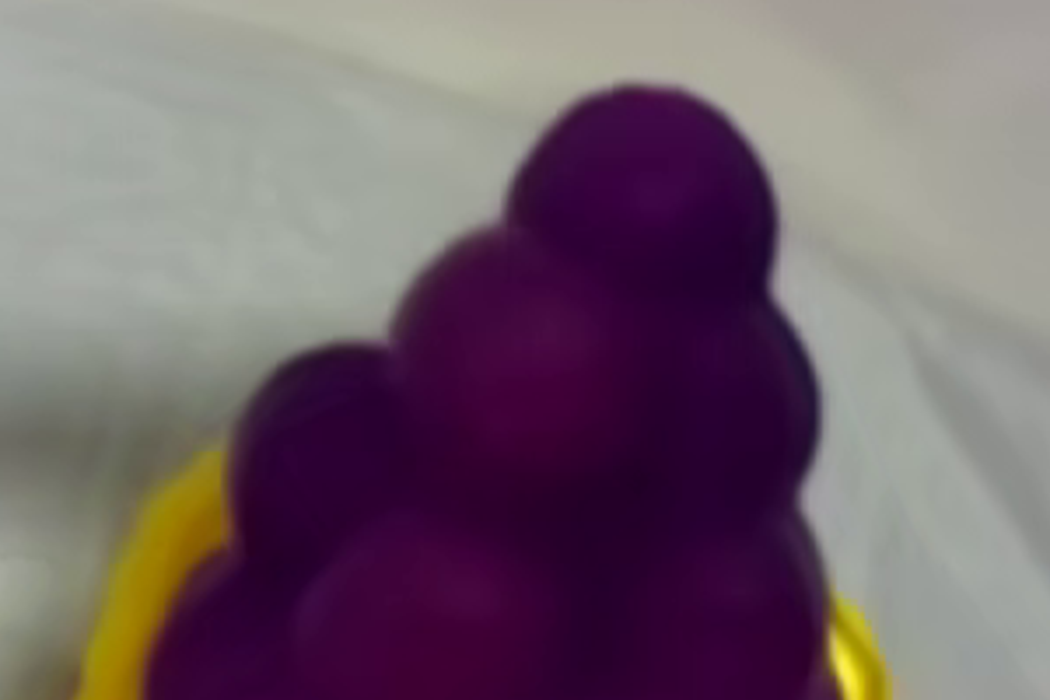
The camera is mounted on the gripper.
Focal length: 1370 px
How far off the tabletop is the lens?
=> approx. 36.5 centimetres
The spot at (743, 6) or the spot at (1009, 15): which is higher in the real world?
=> the spot at (1009, 15)
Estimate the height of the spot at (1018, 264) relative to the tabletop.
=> approx. 2.2 centimetres
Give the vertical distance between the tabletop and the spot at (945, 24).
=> approx. 9.8 centimetres
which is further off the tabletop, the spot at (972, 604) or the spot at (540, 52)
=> the spot at (540, 52)
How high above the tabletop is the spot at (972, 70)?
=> approx. 8.8 centimetres
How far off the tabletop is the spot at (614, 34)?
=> approx. 4.1 centimetres
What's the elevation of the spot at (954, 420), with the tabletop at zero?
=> approx. 0.0 centimetres
